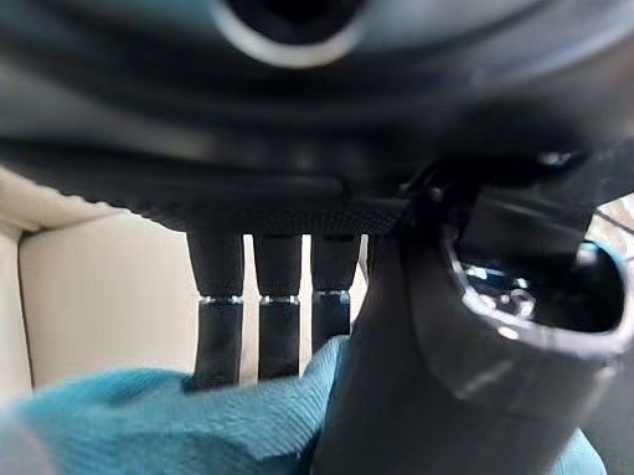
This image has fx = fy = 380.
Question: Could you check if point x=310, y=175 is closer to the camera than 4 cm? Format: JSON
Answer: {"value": false}

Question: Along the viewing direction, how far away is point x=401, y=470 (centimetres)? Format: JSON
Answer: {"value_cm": 6.7}

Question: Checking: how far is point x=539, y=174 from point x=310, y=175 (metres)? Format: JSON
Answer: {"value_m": 0.038}

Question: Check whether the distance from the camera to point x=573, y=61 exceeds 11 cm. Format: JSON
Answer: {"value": false}

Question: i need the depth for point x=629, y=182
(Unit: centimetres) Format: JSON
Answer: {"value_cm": 6.5}

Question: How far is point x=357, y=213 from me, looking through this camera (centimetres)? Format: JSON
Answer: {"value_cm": 7.2}

